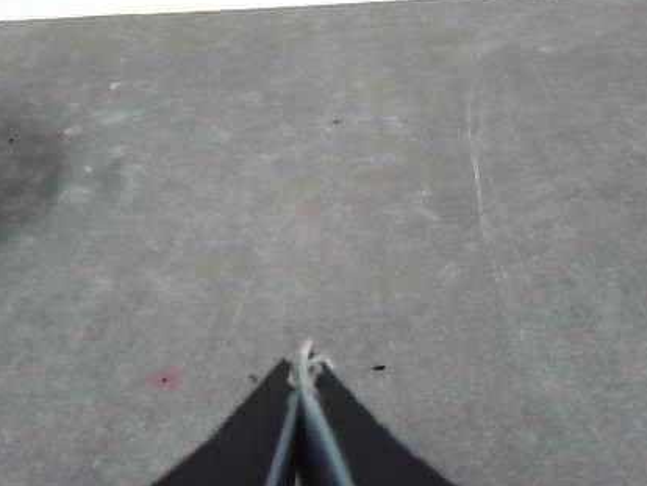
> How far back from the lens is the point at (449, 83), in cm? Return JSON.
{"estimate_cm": 54.6}
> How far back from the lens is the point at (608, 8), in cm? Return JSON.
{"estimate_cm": 69.8}
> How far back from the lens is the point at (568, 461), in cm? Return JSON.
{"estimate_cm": 25.5}
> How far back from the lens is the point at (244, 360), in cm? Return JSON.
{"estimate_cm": 29.8}
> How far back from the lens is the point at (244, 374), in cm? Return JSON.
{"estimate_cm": 29.1}
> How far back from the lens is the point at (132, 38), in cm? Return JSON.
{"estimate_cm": 65.6}
